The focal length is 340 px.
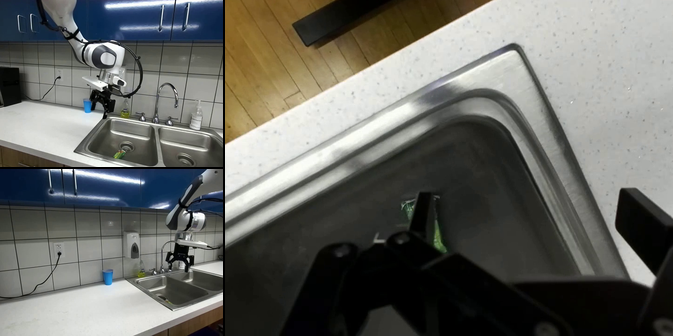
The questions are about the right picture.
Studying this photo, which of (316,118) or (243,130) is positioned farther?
(243,130)

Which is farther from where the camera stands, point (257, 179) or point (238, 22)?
point (238, 22)

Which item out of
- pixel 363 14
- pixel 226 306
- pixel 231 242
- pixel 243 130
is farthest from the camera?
pixel 243 130

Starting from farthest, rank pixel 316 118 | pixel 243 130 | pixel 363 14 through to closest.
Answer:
pixel 243 130 → pixel 363 14 → pixel 316 118

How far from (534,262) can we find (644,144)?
0.244 meters

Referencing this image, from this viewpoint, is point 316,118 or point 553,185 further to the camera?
point 553,185

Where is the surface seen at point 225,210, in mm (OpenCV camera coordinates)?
(-202, 38, 318)

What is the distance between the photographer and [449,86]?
12.63 inches

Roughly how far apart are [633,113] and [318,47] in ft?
3.274

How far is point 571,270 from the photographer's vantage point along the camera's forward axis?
41.0cm

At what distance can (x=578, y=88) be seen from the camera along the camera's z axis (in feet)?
1.135

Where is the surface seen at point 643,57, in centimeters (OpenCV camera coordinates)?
(20.4, -11.6, 34.9)

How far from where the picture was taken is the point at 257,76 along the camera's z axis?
1079 mm

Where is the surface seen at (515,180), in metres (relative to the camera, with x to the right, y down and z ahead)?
(0.088, 0.016, 0.448)

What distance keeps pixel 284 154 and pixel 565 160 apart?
0.277 meters

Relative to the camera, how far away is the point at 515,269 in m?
0.523

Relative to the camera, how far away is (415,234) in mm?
116

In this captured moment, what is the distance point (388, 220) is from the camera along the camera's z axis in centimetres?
47.8

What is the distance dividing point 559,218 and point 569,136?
0.092 meters

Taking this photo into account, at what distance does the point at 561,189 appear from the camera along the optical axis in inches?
14.36

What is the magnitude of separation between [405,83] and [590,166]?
0.215 meters

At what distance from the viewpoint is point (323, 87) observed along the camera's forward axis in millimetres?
1113

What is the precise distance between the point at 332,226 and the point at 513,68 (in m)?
0.314
